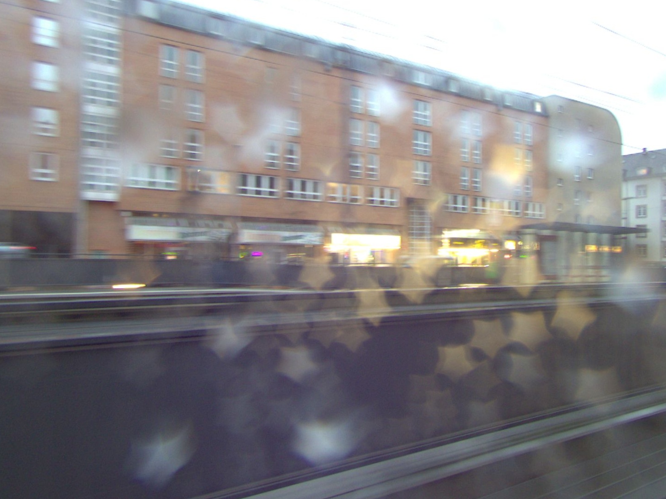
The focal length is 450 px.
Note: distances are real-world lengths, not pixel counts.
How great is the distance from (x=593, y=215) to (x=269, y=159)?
133 feet

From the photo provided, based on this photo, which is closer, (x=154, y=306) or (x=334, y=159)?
(x=154, y=306)

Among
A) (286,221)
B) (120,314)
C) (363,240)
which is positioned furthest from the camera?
(363,240)

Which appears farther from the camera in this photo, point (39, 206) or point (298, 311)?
point (39, 206)

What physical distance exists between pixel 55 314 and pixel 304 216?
95.9 ft

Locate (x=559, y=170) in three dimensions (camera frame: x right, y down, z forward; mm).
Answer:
(25951, -8677, 51666)

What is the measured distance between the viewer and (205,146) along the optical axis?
1329 inches

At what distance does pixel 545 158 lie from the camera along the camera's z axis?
51.4m

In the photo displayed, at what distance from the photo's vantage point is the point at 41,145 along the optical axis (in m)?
29.0

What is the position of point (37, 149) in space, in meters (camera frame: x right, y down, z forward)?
(-18.67, -6.12, 29.00)

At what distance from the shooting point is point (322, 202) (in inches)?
1506

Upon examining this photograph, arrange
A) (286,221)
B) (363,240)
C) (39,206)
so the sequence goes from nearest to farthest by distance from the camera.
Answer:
(39,206)
(286,221)
(363,240)

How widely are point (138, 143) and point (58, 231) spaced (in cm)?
1811

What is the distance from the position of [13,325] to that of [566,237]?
22572 mm

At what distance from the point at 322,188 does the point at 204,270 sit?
967 inches

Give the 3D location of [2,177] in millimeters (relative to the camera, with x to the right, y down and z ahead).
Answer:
(-20212, -4262, 28086)

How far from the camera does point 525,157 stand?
50362mm

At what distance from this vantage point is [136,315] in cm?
1017

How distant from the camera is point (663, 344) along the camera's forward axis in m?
3.80

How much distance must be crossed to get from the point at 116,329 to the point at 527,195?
49679mm

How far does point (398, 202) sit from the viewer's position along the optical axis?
4191 cm

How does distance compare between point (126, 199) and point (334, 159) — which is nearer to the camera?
point (126, 199)

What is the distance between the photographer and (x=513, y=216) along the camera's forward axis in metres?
49.0
